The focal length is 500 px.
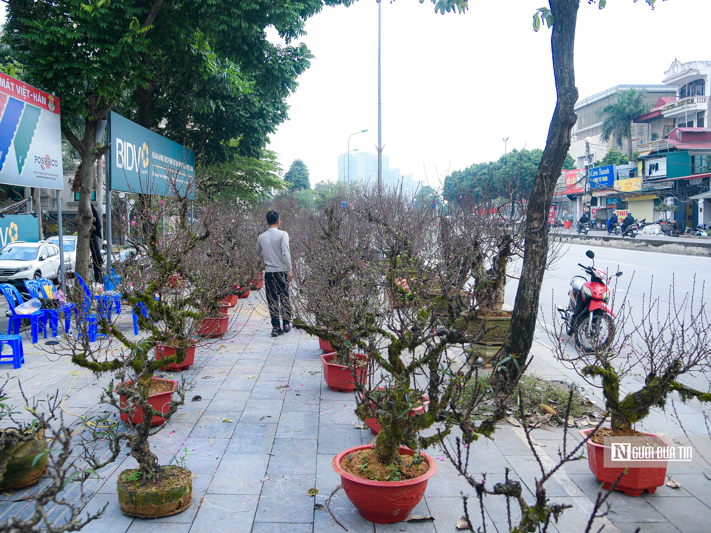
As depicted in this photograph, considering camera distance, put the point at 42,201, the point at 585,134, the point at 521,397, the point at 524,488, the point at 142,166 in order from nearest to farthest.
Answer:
the point at 524,488, the point at 521,397, the point at 142,166, the point at 42,201, the point at 585,134

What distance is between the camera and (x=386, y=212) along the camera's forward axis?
8.75m

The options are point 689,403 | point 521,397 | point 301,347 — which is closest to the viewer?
point 521,397

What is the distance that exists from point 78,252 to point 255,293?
4.98m

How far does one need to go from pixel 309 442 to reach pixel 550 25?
4.68 metres

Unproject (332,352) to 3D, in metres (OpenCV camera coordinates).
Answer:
(-0.28, 1.05, 6.10)

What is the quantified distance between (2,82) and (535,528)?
8806 mm

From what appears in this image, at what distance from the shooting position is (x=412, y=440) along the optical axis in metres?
3.00

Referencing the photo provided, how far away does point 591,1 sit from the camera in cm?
503

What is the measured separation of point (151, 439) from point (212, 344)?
3.20 m

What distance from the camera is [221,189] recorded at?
18.3m

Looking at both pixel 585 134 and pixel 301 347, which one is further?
pixel 585 134

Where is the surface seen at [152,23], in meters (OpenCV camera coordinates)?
(-3.91, -4.67, 9.51)

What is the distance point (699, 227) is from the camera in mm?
30543

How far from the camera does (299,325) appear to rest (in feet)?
18.2

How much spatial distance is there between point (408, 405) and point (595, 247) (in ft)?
86.1

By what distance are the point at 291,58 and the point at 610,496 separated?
47.2ft

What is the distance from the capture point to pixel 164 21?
1004 centimetres

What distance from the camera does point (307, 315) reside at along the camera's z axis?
5669 mm

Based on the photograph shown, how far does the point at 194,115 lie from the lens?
16.2 metres

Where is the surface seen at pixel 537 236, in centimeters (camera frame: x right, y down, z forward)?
(174, -28, 487)

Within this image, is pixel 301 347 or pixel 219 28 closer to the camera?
pixel 301 347

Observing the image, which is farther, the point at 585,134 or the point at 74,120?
the point at 585,134
